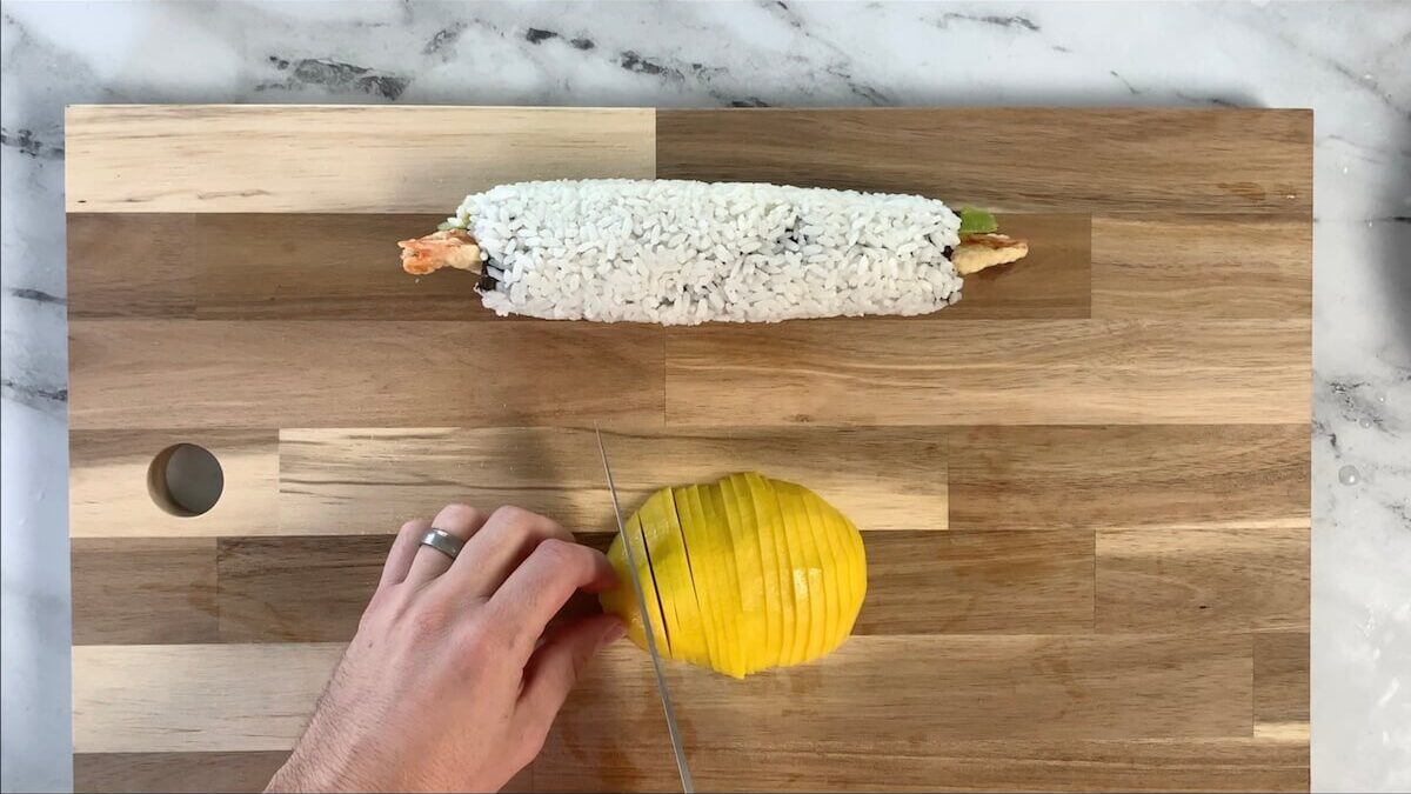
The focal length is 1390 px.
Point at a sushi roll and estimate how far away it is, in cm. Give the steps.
Pixel: (707, 252)
Opposite edges: (398, 244), (1024, 252)
Apparent span = √((1024 − 398)² + (252 − 244)²) = 626 px
Actual span ≈ 24.3 cm
Depth = focal length × actual span ÷ apparent span = 1390 × 24.3 ÷ 626 = 54.0 cm
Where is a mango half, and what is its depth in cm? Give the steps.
Pixel: (741, 574)
Opposite edges: (616, 571), (866, 576)
Apparent span = √((866 − 616)² + (576 − 571)²) = 250 px
Actual span ≈ 9.8 cm
Depth = focal length × actual span ÷ apparent span = 1390 × 9.8 ÷ 250 = 54.5 cm
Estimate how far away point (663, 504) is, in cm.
56.7
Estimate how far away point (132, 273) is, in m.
0.575
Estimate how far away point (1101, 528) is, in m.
0.585
